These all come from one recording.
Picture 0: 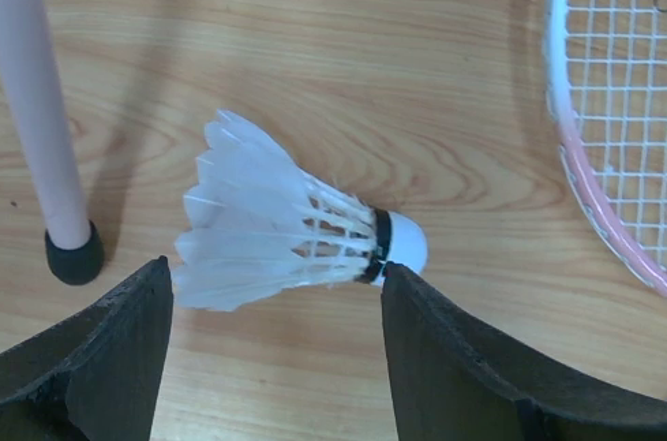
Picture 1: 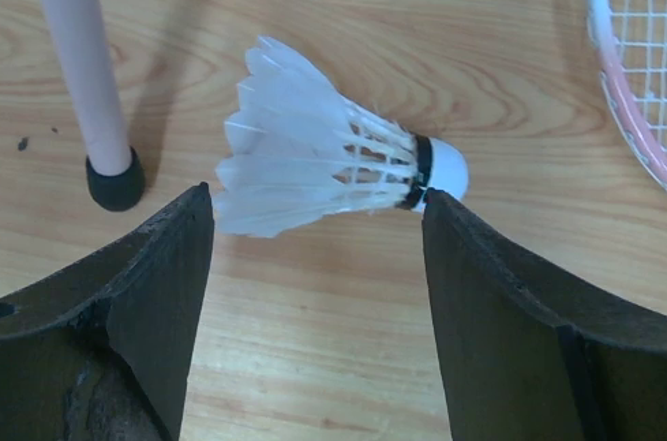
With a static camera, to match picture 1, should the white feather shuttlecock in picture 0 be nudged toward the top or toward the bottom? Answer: toward the top
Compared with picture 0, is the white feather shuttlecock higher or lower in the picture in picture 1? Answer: higher
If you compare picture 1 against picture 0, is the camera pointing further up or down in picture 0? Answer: up
